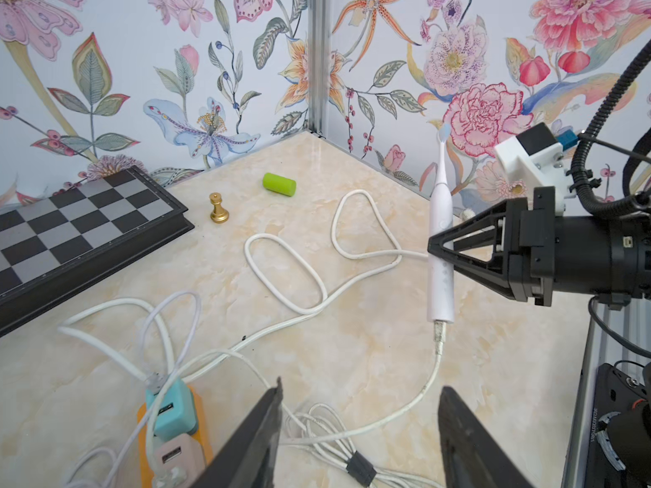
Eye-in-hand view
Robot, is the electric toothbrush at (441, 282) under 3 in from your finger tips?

No.

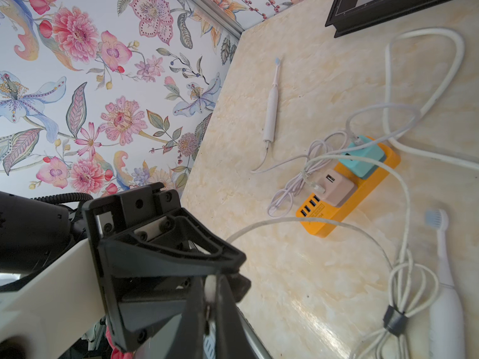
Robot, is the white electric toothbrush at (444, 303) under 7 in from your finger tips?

No.

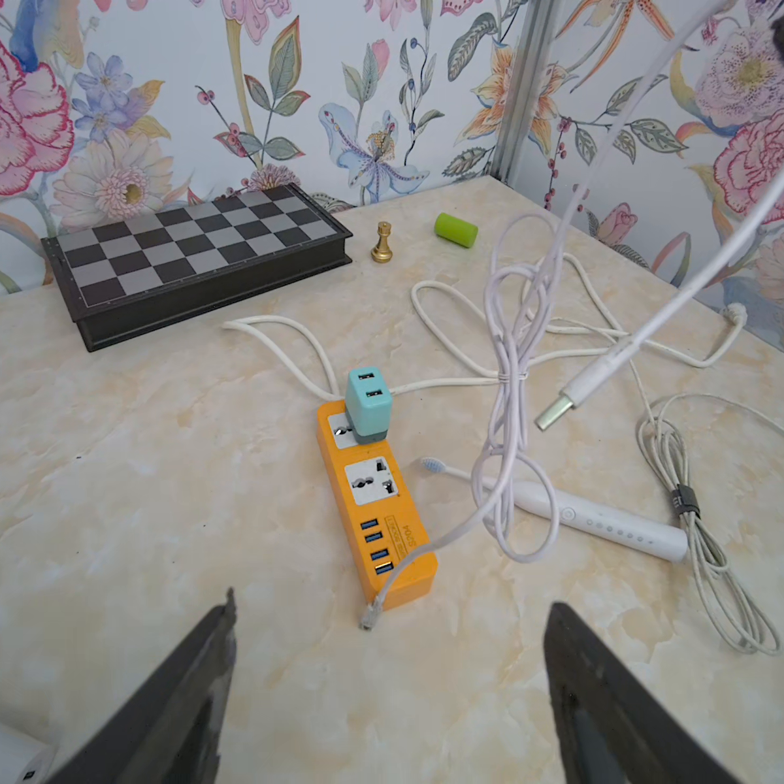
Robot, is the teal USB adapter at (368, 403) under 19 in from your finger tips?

Yes.

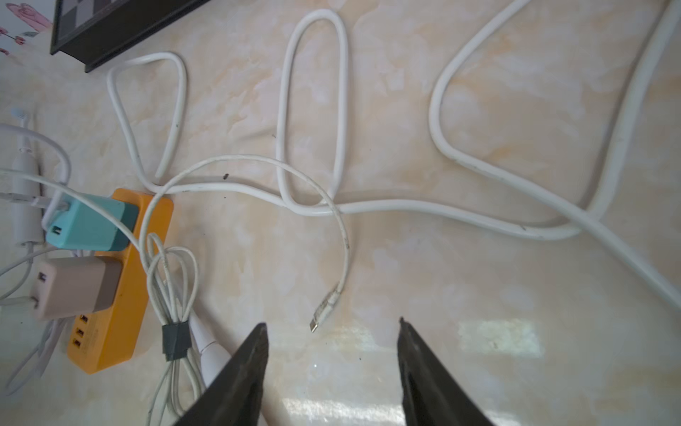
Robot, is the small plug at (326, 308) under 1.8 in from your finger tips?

No.

